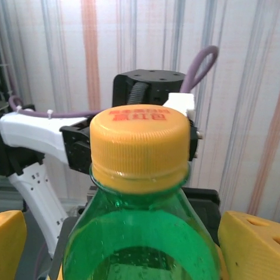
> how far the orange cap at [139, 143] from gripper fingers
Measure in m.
0.049 metres.
